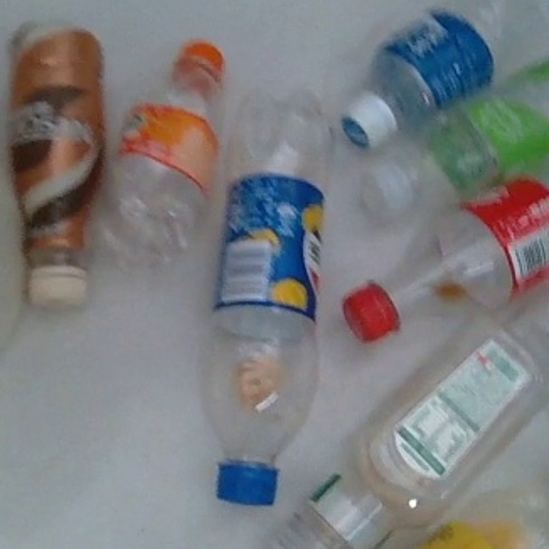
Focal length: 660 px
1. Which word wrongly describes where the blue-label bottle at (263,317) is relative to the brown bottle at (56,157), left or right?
left
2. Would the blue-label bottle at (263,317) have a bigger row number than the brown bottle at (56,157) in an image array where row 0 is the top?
yes
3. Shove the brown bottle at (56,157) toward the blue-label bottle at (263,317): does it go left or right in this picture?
right
